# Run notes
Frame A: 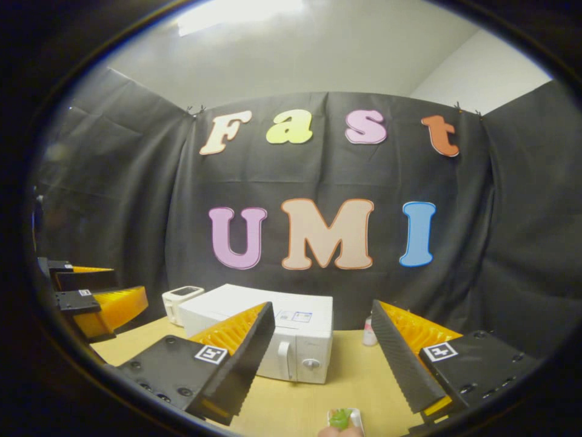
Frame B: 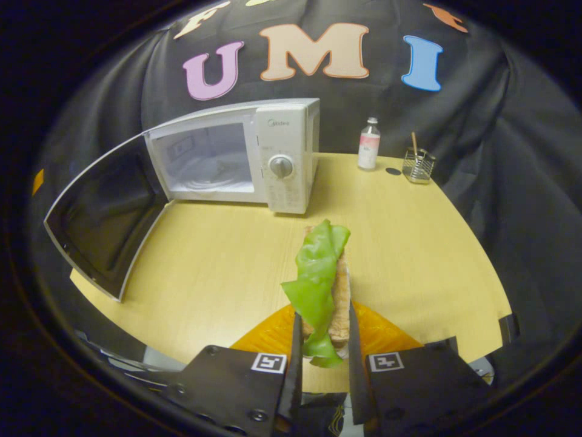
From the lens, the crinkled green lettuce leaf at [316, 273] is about 11.6 cm away.
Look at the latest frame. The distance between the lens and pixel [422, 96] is 40.8 cm.
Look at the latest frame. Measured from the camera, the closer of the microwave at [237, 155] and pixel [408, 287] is pixel [408, 287].
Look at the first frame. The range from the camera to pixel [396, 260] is 64.8 cm.
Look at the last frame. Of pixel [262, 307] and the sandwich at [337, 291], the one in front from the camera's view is the sandwich at [337, 291].
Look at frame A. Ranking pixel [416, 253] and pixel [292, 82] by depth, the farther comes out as pixel [292, 82].
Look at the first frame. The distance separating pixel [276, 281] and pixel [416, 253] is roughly 57.9 cm.
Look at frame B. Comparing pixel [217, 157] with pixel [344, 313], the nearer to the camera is pixel [344, 313].
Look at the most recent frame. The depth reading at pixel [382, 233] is 35.0 cm.
